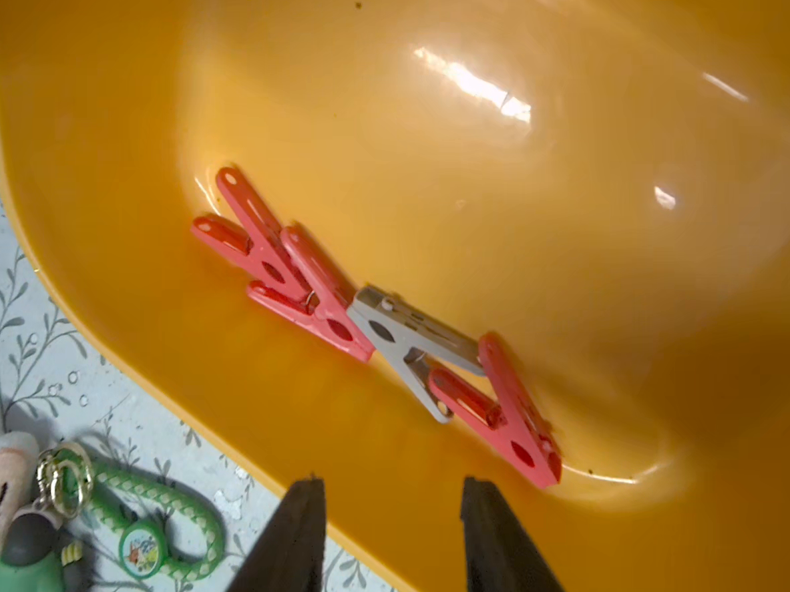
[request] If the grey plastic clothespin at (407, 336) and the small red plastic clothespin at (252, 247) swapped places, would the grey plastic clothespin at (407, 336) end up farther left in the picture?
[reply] yes
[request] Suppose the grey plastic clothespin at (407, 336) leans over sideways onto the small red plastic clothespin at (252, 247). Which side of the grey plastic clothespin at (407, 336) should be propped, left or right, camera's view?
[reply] left
